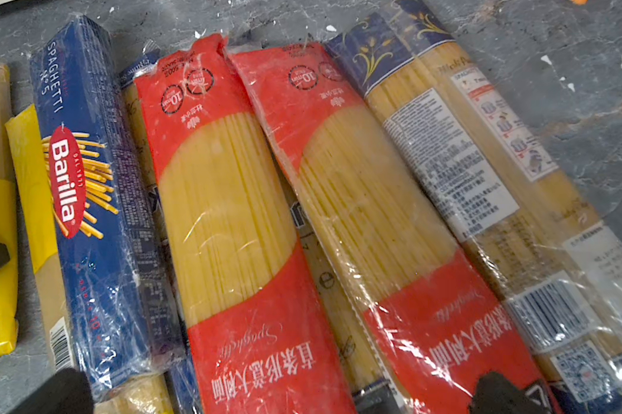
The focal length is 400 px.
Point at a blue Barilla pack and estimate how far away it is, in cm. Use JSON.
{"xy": [118, 288], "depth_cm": 24.1}
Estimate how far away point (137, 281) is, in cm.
24.3
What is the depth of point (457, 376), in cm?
19.7
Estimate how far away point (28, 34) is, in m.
0.435
